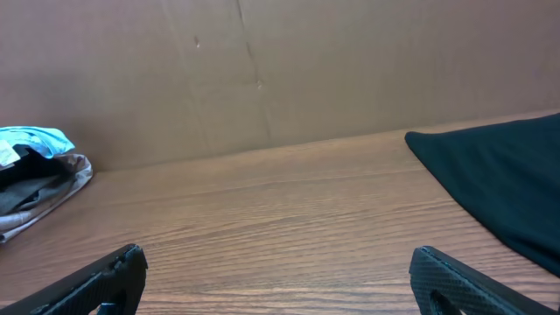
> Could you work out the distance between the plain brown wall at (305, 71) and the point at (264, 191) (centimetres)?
Roughly 27 centimetres in a straight line.
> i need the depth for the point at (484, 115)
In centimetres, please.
Around 59 centimetres.
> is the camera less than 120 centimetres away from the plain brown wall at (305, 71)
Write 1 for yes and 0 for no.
1
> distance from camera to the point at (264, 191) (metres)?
0.49 metres.
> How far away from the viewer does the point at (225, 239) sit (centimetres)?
Roughly 40 centimetres.
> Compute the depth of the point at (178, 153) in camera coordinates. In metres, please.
Approximately 0.69 metres.
